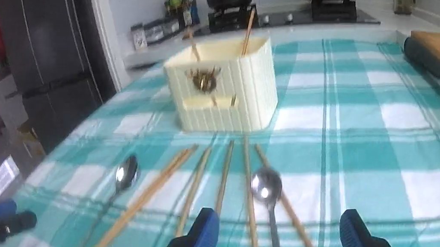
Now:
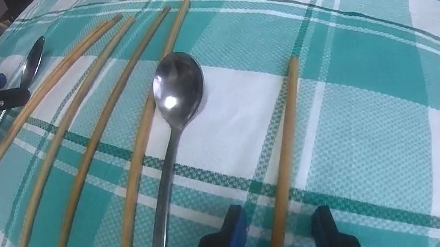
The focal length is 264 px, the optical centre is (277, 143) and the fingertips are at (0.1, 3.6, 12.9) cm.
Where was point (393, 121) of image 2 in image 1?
[383, 182]
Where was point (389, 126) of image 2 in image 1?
[381, 185]
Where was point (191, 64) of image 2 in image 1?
[274, 173]
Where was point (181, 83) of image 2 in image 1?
[270, 183]
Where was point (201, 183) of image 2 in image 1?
[293, 228]
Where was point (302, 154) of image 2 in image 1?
[341, 207]
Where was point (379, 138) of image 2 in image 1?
[377, 192]
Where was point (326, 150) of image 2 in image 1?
[351, 203]
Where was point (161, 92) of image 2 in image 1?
[258, 189]
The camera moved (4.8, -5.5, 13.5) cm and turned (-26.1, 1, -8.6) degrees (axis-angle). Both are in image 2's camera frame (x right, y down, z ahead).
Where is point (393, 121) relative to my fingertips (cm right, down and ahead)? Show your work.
In image 1: (383, 182)
Lens distortion: too large to triangulate
Depth by eye ~ 15.3 cm
Right of the camera ~ 7.3 cm
Down from the camera ~ -1.3 cm
Offset = (right, down, depth) - fingertips = (7.3, -1.3, 15.3) - (0.1, 3.6, 12.9) = (7.2, -4.9, 2.4) cm
If I closed now, would that point be between the fingertips? no
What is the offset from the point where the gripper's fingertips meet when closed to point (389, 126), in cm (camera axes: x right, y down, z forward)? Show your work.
In image 1: (381, 185)
Lens distortion: too large to triangulate
Depth by eye ~ 15.2 cm
Right of the camera ~ 6.9 cm
Down from the camera ~ -1.0 cm
Offset = (right, down, depth) - fingertips = (6.9, -1.0, 15.2) - (0.1, 3.6, 12.9) = (6.8, -4.6, 2.3) cm
If I closed now, would that point be between the fingertips? no
